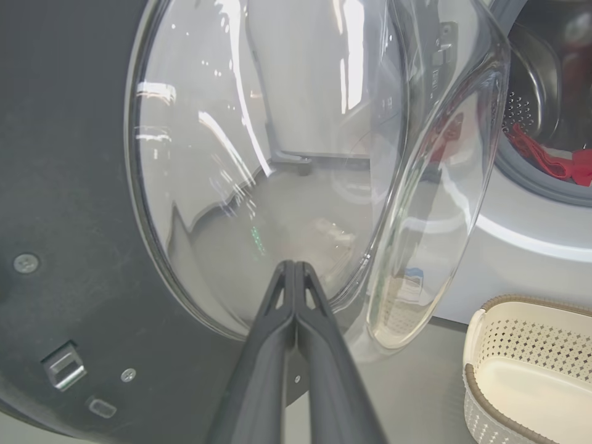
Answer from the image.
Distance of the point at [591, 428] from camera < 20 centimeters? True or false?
False

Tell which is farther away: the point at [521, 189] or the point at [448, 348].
The farther one is the point at [448, 348].

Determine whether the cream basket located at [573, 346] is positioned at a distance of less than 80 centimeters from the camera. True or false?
True

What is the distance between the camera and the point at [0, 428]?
The point at [0, 428] sits about 46.0 centimeters away.

